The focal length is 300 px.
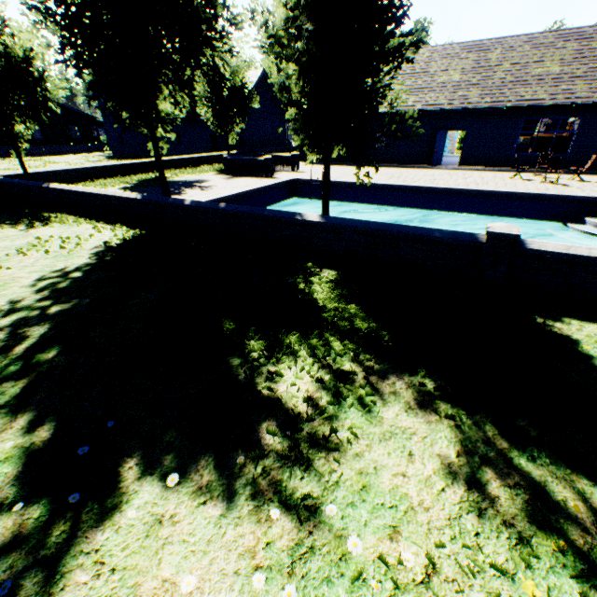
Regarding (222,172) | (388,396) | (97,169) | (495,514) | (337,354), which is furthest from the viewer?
(222,172)

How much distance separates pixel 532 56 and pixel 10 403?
96.5 ft

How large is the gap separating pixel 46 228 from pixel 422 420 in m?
10.8

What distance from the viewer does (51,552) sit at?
6.32 feet

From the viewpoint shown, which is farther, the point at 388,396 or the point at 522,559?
the point at 388,396

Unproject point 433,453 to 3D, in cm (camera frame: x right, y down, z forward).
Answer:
(112, 129, 248)

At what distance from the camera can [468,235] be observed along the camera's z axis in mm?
4867

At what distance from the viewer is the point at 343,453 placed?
8.16 ft

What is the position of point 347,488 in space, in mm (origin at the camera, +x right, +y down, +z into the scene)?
(368, 1428, 2246)

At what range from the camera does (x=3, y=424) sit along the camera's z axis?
2.79 metres

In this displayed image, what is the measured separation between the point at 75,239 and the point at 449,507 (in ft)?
30.7

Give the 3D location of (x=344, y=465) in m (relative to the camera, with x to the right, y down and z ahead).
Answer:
(0.37, 1.34, 2.40)

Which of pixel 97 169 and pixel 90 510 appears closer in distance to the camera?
pixel 90 510

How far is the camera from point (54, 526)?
2.06 metres

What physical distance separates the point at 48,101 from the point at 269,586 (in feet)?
57.3

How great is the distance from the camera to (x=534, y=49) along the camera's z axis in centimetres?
1941

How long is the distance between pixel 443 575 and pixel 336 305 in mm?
3124

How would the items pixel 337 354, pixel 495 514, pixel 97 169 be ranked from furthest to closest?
pixel 97 169, pixel 337 354, pixel 495 514

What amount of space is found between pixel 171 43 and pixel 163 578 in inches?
390

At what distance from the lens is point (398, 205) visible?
580 inches

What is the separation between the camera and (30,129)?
12.5m

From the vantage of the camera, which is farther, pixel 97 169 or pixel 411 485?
pixel 97 169

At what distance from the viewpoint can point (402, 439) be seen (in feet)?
8.50
